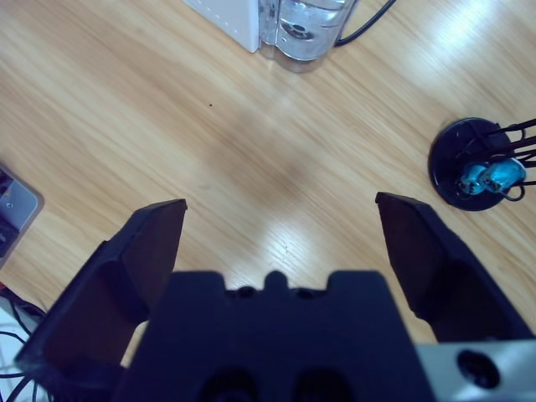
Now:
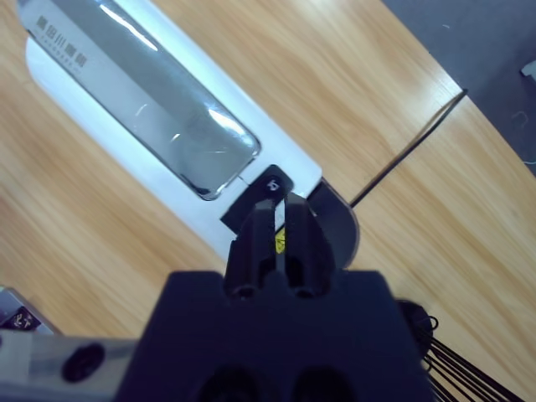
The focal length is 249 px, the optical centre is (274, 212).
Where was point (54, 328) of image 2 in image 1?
[29, 187]
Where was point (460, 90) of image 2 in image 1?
out of view
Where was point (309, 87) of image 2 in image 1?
out of view
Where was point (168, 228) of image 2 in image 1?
[161, 46]
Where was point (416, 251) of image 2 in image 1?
[481, 60]
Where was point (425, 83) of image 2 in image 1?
out of view
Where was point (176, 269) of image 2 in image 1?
[177, 99]
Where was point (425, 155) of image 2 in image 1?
out of view
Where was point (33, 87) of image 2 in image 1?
out of view
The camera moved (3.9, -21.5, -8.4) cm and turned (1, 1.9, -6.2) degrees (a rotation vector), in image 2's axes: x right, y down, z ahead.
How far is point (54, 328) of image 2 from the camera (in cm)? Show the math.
Same point in image 1: (29, 187)
Lens distortion: too large to triangulate
Depth ≈ 34.1 cm
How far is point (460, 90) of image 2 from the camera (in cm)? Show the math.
Same point in image 1: out of view, so can't triangulate
Depth ≈ 39.2 cm
